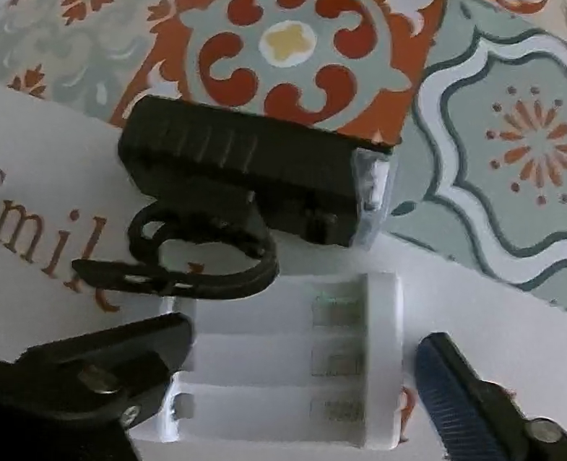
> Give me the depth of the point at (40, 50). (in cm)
15.5 cm
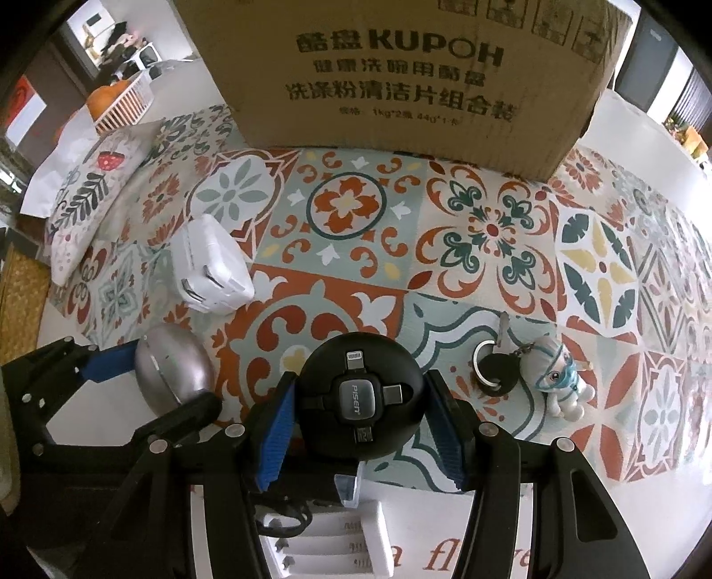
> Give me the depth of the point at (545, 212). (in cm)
15.0 cm
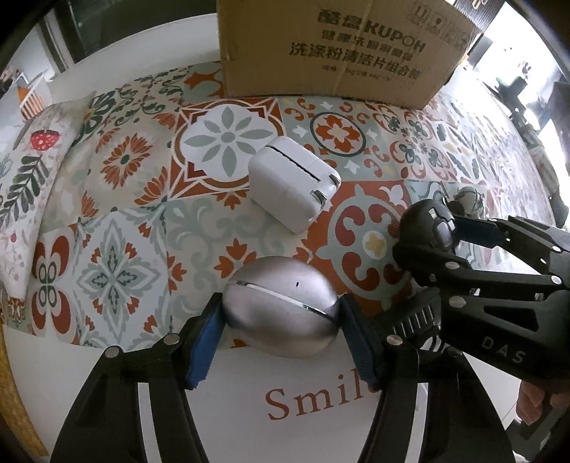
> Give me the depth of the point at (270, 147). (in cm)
10.5 cm
